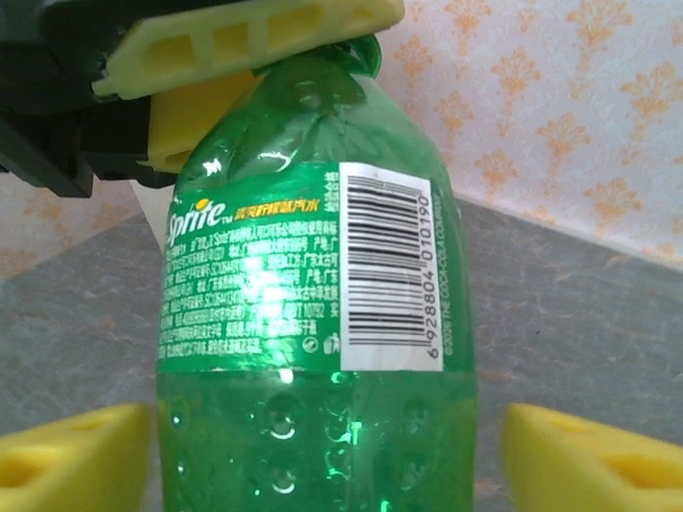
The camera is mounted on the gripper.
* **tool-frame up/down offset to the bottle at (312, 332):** 3 cm up.
